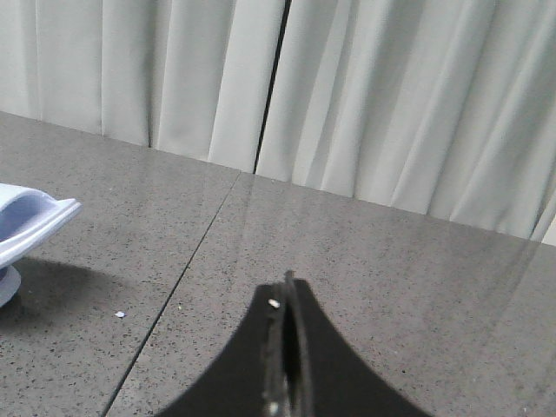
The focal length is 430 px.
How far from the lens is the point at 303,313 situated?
0.09 m

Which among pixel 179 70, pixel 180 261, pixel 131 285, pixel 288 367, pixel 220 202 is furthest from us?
pixel 179 70

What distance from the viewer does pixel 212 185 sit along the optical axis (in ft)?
2.32

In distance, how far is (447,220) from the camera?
0.79m

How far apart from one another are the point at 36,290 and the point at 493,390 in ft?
1.45

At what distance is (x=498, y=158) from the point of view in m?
0.73

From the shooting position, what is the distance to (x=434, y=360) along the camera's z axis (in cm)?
43.3

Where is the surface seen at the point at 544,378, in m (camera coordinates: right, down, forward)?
(0.277, 0.185, 0.443)

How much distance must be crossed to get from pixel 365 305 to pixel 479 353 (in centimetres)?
12.6

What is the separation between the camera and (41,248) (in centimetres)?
45.8

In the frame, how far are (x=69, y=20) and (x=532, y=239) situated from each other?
2.967 feet

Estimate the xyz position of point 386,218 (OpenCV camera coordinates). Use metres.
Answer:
(0.190, 0.034, 0.736)

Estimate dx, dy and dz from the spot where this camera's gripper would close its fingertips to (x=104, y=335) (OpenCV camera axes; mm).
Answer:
(-149, 86, 253)

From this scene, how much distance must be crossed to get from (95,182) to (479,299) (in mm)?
555

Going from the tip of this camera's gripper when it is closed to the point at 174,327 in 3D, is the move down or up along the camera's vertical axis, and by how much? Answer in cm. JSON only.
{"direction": "down", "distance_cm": 8.7}

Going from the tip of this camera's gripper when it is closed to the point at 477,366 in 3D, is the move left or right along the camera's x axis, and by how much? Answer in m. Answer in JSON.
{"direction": "right", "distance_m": 0.202}

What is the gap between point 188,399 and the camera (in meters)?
0.07

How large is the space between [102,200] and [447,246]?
526 millimetres

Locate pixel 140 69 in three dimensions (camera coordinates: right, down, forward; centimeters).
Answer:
(-23.2, -22.2, 73.9)

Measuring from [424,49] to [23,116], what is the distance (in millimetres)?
720

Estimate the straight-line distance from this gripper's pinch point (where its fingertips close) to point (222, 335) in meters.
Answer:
0.30

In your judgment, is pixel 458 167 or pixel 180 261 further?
pixel 458 167

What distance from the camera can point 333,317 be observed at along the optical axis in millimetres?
460

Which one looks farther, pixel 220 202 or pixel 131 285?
pixel 220 202

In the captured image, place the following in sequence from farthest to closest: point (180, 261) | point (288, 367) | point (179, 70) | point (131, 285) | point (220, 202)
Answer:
point (179, 70), point (220, 202), point (180, 261), point (131, 285), point (288, 367)

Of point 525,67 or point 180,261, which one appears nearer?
point 180,261

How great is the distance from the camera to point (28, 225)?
13.35 inches
